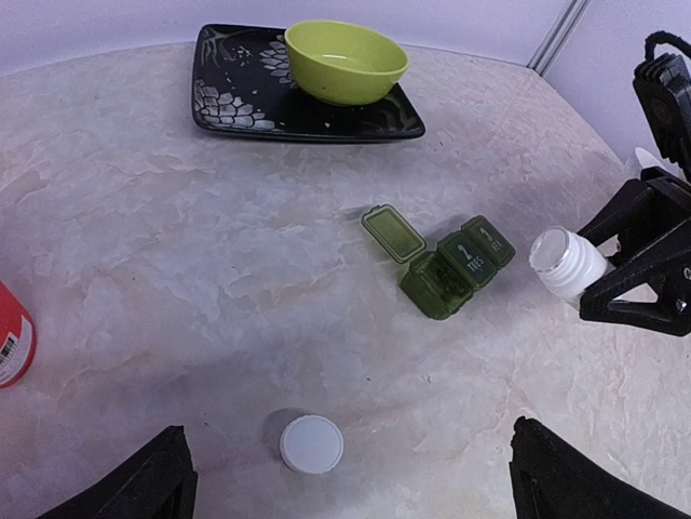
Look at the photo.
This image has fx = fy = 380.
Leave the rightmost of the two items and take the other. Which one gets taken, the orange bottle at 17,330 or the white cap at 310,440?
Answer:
the orange bottle
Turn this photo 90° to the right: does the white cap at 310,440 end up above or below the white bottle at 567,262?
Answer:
above
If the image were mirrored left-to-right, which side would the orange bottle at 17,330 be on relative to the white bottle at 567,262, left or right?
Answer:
right
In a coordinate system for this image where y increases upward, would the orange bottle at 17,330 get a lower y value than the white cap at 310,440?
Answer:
no
